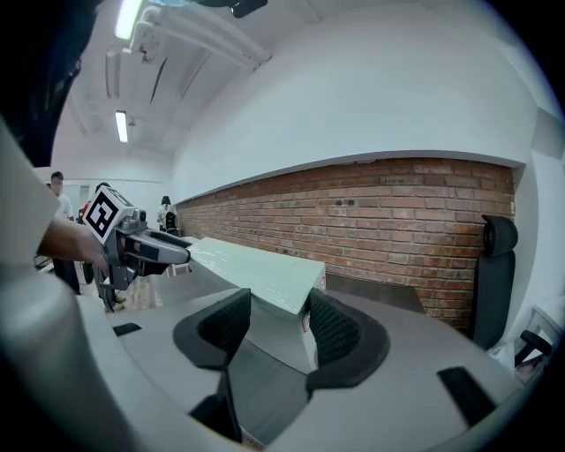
[INFO] estimated depth of the box at (257, 268): 0.118 m
[INFO] farthest of point (281, 333) and point (207, 116): point (207, 116)
[INFO] point (328, 107) camera range: 0.612 m
[INFO] 3D dist point (308, 116) to the box at (257, 268): 0.935 m
[INFO] Distance (point (297, 140), point (281, 333)): 0.904 m
[INFO] depth to point (349, 207): 0.725 m
[INFO] depth of point (308, 116): 0.694 m
